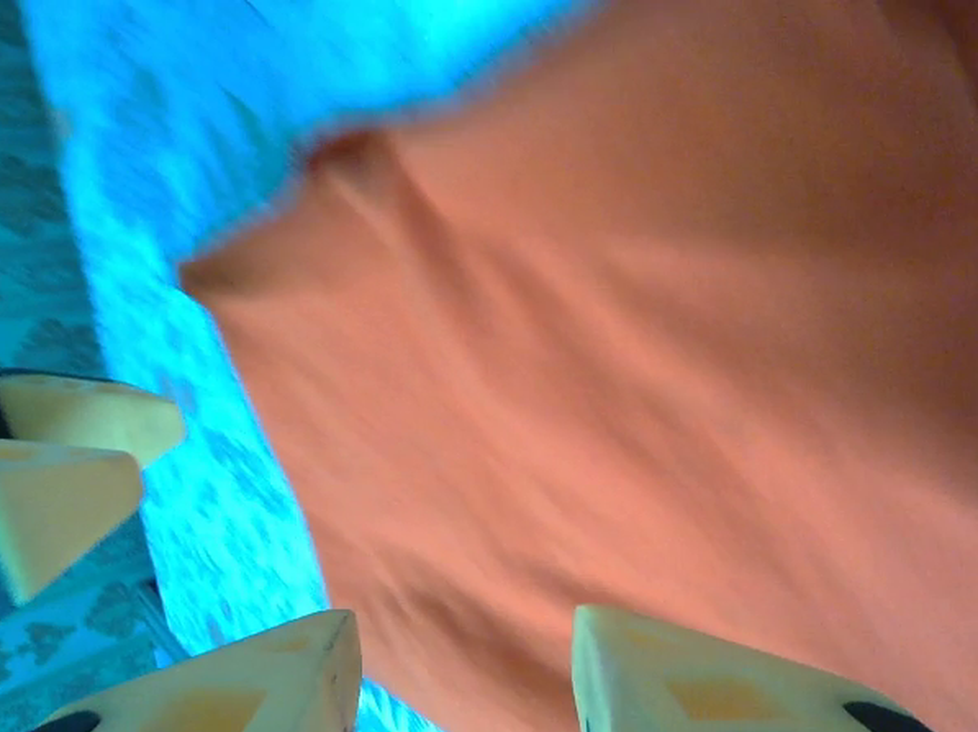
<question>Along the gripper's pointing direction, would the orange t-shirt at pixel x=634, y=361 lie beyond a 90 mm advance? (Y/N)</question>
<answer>N</answer>
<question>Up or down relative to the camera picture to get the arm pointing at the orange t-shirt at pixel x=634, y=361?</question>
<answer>Up</answer>
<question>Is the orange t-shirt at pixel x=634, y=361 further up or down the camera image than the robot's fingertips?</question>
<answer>Up</answer>
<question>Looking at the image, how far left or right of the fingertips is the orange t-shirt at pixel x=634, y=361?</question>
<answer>Right by 37 mm</answer>
